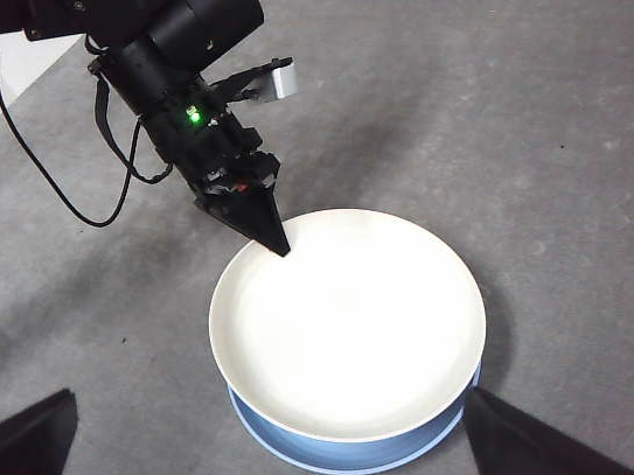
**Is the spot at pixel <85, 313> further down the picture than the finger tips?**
No.

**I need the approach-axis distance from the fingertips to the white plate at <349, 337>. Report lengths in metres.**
0.266 metres forward.

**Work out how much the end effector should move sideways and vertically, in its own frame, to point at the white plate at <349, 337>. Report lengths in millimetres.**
Go 63 millimetres right and 122 millimetres down.

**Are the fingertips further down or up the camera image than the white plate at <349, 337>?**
The fingertips are further down in the camera image.

